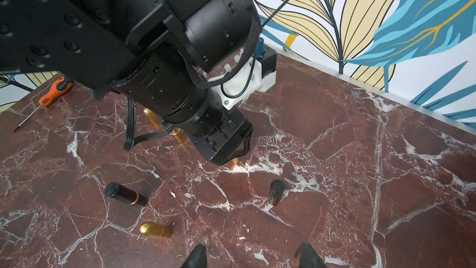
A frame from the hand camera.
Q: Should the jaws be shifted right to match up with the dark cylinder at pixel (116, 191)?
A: Nope.
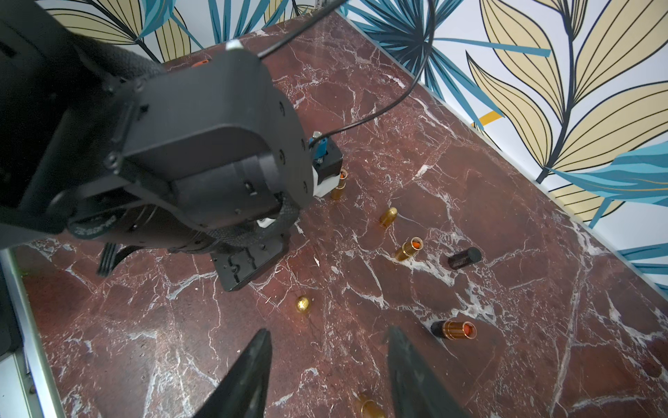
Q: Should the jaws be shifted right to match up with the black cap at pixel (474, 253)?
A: Yep.
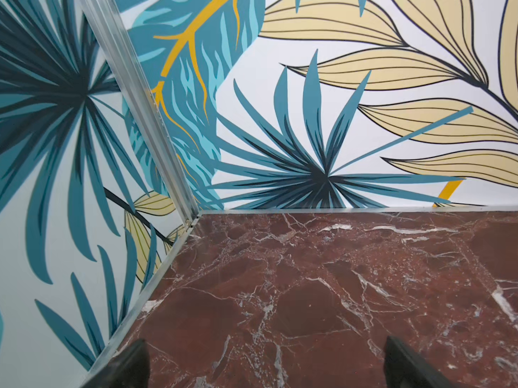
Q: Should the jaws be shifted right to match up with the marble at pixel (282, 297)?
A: Yep.
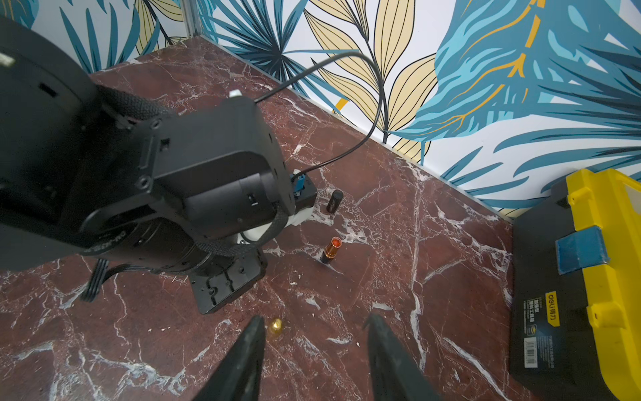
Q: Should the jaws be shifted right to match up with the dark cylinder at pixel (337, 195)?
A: Yep.
